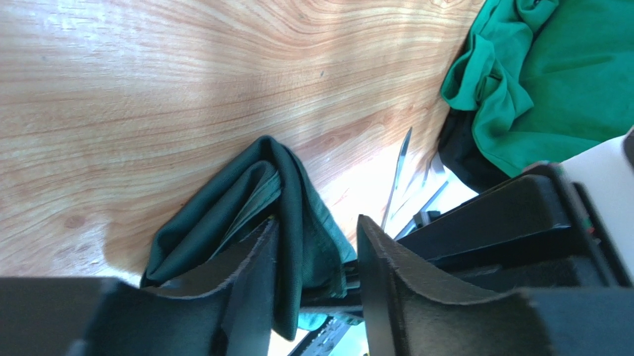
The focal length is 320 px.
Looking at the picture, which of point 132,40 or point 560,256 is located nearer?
point 132,40

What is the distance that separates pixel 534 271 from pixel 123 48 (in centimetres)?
15.4

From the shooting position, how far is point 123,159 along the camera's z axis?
10.2 cm

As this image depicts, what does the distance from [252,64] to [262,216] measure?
2.52 inches

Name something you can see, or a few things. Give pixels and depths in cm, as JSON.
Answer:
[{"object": "brighter green garment", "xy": [551, 81], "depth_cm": 42.8}, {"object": "napkin", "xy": [223, 200], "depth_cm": 13.6}]

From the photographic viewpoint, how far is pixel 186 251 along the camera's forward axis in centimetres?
12.8

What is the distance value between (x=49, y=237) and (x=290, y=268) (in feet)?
0.28

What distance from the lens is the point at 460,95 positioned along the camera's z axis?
14.40 inches

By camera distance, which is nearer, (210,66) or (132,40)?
(132,40)

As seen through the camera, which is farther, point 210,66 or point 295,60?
point 295,60

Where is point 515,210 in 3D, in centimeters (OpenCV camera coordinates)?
(7.7, 1.2, 12.6)

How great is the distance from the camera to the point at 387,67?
0.742 ft

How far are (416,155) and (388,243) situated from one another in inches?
12.45

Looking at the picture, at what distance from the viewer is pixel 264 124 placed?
0.15 meters

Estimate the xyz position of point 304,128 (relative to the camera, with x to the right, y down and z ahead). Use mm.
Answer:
(-9, -29, 177)

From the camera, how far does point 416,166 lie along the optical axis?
0.44m

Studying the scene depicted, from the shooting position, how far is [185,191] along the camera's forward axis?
0.423ft

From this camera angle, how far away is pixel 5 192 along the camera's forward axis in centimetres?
8.1
